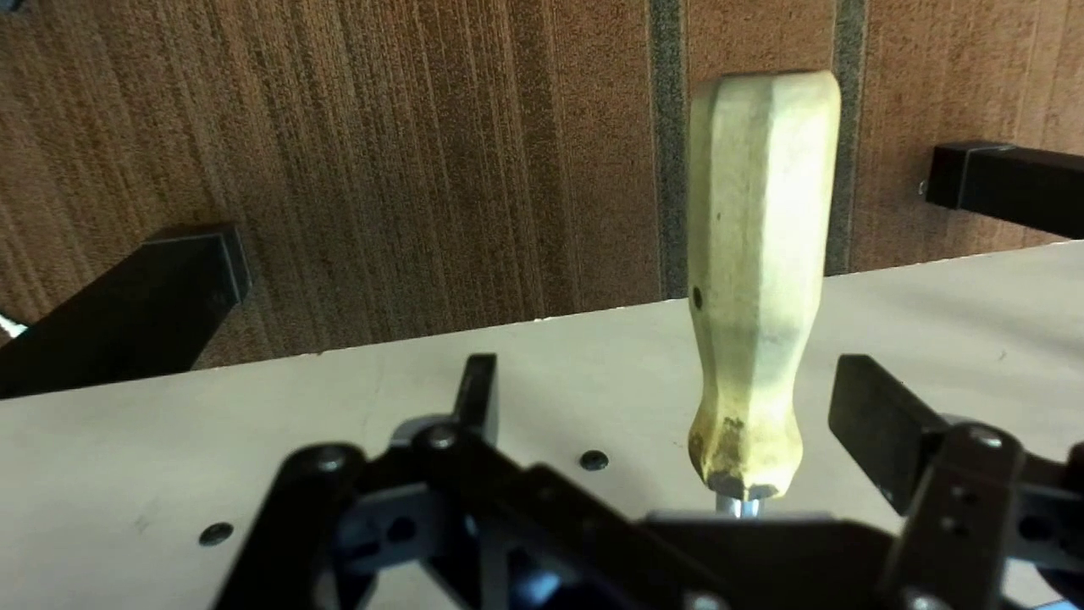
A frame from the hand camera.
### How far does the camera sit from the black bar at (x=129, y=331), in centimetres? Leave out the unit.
60.9

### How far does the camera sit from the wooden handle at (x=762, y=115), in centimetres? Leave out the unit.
14.1

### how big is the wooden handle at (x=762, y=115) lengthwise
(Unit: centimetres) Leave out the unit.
11.2

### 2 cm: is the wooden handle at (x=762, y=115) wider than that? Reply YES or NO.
YES

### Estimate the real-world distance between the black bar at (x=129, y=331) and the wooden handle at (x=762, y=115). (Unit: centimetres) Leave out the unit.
65.7

